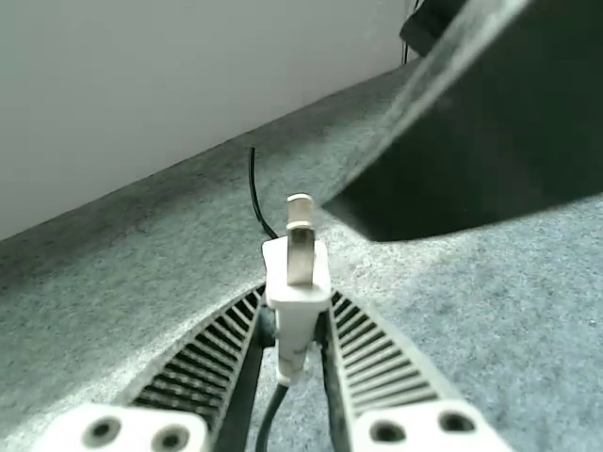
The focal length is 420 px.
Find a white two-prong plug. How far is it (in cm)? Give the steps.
Pixel: (299, 268)
Endpoints: (266, 293), (329, 286)
Apparent span = √((329 − 266)² + (293 − 286)²) = 63 px
Real span ≈ 1.7 cm
Depth = focal length × real span / apparent span = 420 × 1.7 / 63 = 11.3 cm
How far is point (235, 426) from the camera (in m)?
0.090
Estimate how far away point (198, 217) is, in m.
0.398
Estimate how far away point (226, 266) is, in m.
0.333
